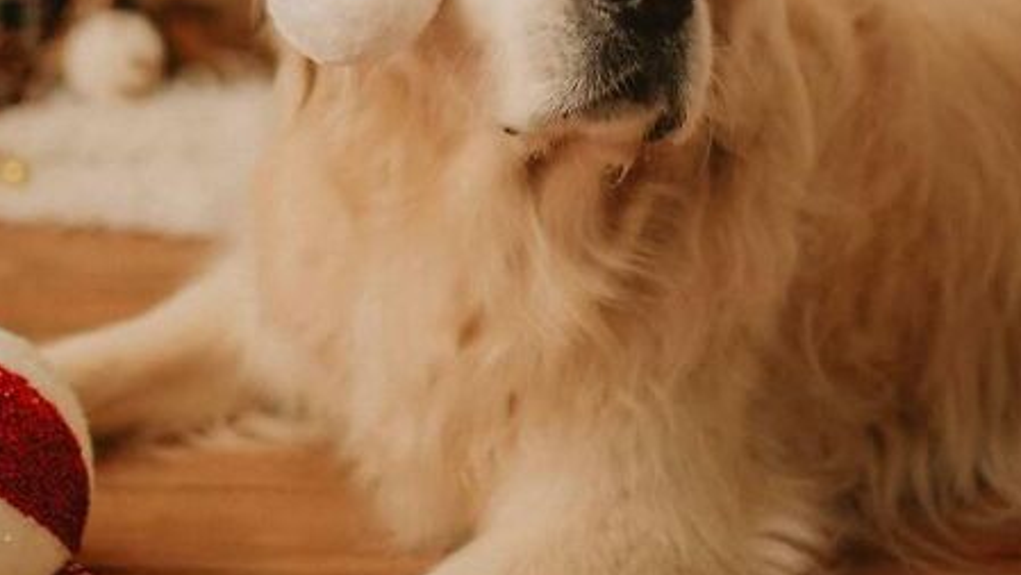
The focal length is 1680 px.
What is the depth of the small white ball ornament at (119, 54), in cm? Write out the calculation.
Edge pixels: (59, 56), (166, 56)
Actual size ≈ 21.4 cm
Apparent size = 166 - 59 = 107 px
Distance from the camera = focal length · actual size / apparent size = 1680 · 21.4 / 107 = 336.0 cm
